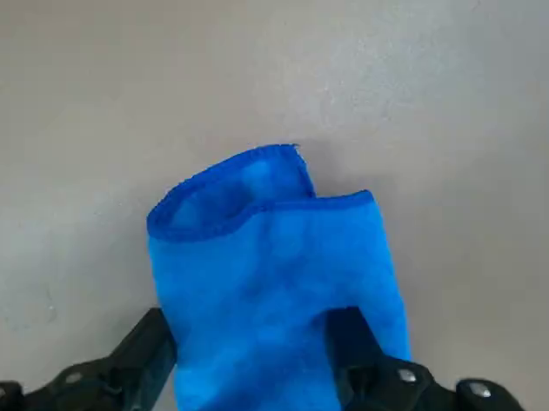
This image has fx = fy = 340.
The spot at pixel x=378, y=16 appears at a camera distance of 159 mm.
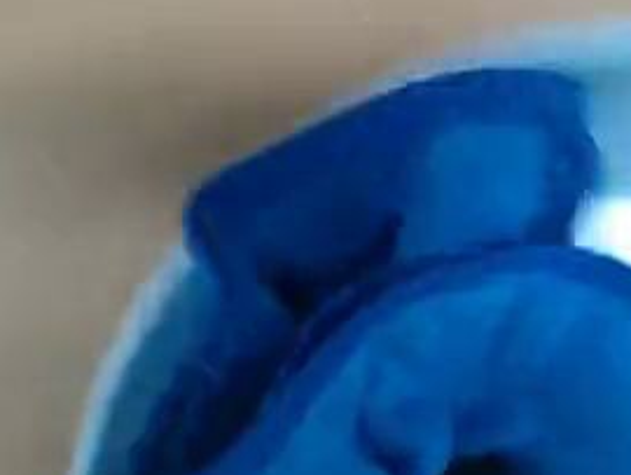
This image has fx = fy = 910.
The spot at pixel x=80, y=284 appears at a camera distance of 184 mm.
